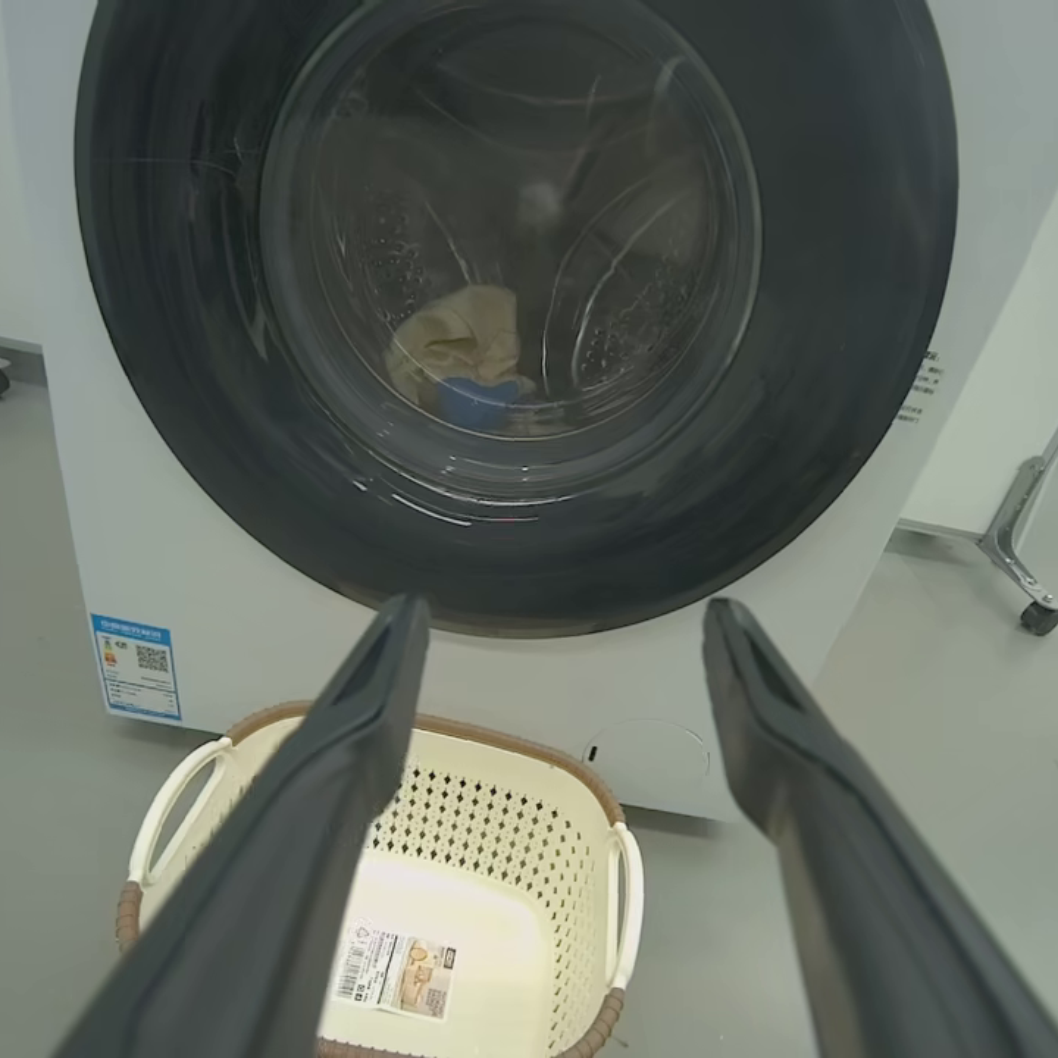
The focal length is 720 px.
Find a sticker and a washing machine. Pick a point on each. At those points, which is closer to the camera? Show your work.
Sticker: pixel (132, 644), depth ≈ 57.4 cm
Washing machine: pixel (669, 215), depth ≈ 41.9 cm
Comparison: 41.9 < 57.4
Closer to the camera: washing machine
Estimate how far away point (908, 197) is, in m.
0.360
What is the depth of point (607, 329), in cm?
46.9
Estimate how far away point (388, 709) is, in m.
0.088
